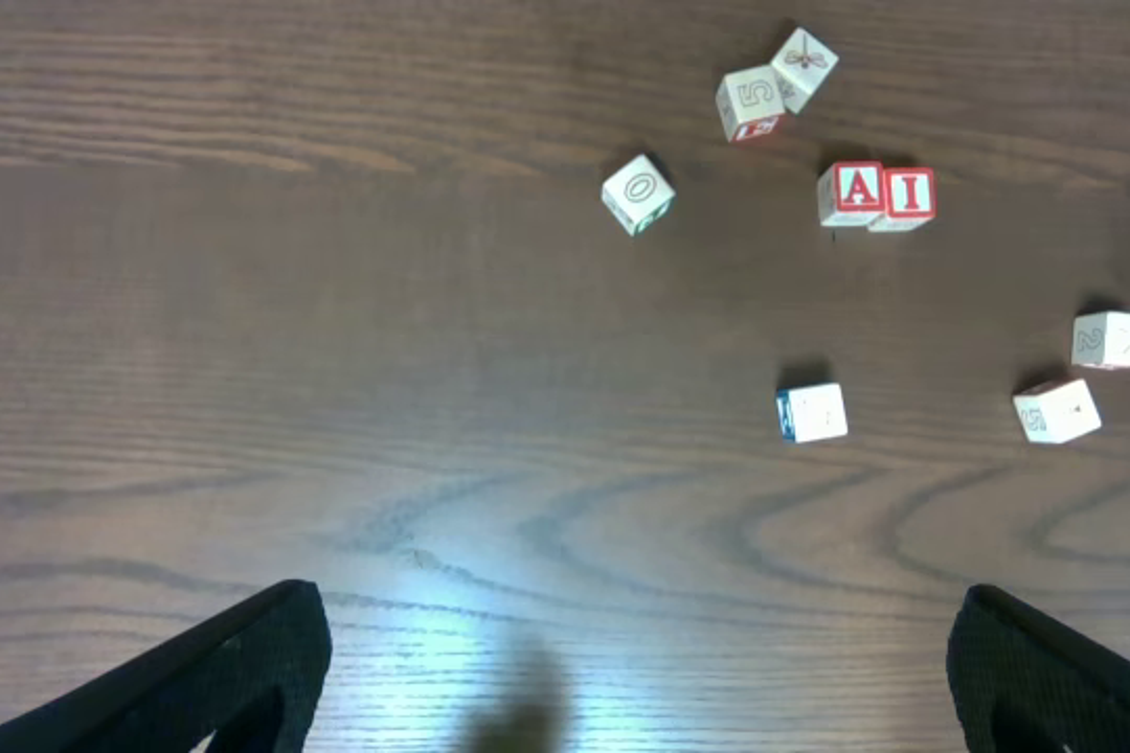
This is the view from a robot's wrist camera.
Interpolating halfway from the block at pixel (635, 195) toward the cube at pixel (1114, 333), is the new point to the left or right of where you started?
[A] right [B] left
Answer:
A
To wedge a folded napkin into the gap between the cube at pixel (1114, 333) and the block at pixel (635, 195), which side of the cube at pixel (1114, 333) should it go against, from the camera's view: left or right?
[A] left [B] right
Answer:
A
